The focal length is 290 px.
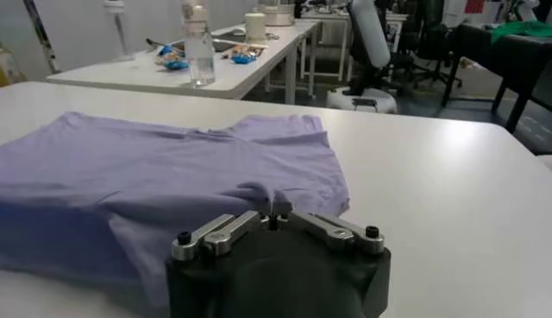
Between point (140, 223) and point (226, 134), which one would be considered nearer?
point (140, 223)

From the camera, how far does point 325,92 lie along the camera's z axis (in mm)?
3297

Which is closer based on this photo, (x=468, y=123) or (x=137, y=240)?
(x=137, y=240)

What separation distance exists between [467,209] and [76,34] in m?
2.10

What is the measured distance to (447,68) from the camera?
359.1cm

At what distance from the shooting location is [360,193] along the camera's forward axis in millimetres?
373

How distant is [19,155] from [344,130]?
541mm

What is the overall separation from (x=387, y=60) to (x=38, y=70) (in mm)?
2018

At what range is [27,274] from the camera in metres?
0.27

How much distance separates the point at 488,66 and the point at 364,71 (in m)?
0.87

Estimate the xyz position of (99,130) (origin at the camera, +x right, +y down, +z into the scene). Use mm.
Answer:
(-333, -58, 526)

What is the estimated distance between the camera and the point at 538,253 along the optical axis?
28.8 cm

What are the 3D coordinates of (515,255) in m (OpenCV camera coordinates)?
(0.238, 0.094, 0.286)

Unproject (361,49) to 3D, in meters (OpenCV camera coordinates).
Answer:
(0.668, -0.906, 2.300)

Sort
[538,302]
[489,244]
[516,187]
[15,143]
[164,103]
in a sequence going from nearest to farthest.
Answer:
[538,302]
[489,244]
[516,187]
[15,143]
[164,103]

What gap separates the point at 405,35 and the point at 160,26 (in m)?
2.64

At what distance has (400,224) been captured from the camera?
0.32m

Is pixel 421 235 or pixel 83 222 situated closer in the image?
pixel 83 222

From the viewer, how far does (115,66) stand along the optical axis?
0.98 m

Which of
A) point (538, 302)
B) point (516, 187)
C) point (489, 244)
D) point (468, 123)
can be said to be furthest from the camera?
point (468, 123)

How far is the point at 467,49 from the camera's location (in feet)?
7.66

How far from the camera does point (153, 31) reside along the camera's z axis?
7.418 feet

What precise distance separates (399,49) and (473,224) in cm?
357.6
